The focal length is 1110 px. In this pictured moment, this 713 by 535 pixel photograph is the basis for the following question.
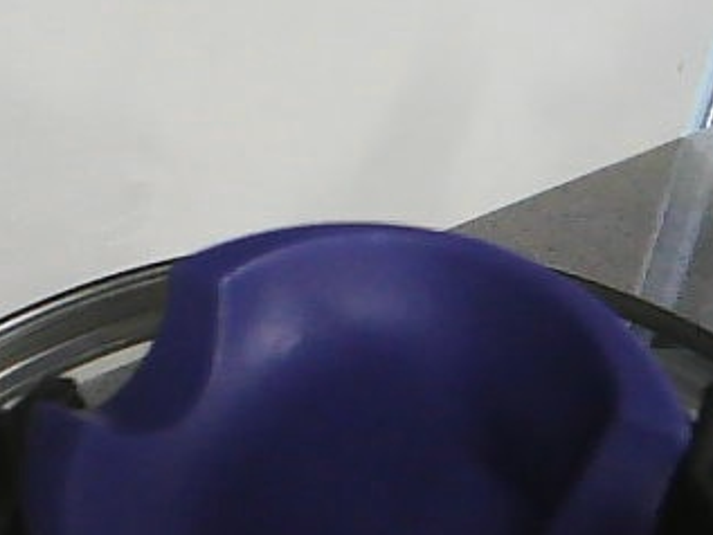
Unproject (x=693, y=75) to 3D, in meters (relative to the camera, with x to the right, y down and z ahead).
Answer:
(0.257, -0.146, 0.836)

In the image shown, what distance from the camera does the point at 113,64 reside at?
0.459m

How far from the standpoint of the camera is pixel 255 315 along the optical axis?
11.5 centimetres

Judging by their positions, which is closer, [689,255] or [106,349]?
[106,349]

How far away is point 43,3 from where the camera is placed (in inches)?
16.57

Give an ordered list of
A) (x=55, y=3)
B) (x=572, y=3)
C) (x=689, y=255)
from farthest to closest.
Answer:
(x=689, y=255) > (x=572, y=3) > (x=55, y=3)

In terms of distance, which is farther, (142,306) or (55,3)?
(55,3)

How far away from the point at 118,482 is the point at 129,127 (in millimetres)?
403

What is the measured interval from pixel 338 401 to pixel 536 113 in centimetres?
61.9

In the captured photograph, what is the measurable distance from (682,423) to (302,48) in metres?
0.452

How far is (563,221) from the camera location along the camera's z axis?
729 millimetres

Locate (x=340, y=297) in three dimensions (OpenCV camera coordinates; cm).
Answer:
(-0.2, 0.3, 11.9)

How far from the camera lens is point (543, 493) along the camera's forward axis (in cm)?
10.7

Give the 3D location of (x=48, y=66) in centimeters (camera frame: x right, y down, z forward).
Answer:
(-12.3, -8.0, 43.7)

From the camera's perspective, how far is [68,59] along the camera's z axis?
442mm

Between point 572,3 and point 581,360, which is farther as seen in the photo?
point 572,3

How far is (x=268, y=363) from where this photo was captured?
114mm

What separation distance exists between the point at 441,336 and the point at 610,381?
2.0 cm

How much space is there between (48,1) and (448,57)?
25.8 cm

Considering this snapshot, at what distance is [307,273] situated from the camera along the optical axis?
11.9 cm

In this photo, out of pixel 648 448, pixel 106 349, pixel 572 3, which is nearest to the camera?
pixel 648 448

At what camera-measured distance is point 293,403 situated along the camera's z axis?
11.2 cm
